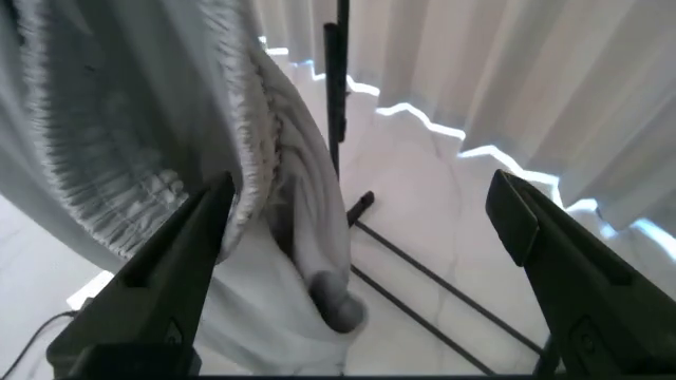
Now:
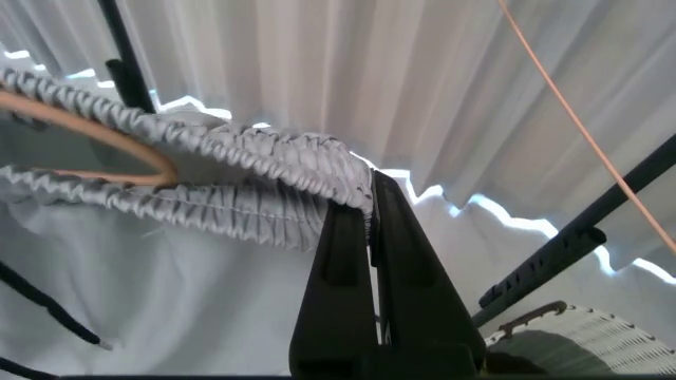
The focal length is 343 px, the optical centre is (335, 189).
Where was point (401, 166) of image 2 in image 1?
[551, 171]
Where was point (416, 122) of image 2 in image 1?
[585, 126]
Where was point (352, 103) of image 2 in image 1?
[511, 96]
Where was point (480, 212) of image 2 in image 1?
[641, 241]
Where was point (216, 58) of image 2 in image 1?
[377, 35]
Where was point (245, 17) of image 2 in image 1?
out of view
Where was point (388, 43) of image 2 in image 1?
[576, 33]
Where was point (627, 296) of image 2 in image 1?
out of view
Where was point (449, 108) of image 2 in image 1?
[637, 113]
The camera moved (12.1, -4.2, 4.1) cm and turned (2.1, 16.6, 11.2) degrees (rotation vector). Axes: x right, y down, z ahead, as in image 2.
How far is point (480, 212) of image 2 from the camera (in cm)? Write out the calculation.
In image 1: (641, 241)
Lens distortion: too large to triangulate
Estimated depth ≈ 135.4 cm
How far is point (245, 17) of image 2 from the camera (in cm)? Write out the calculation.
In image 1: out of view, so can't triangulate
Estimated depth ≈ 115.8 cm
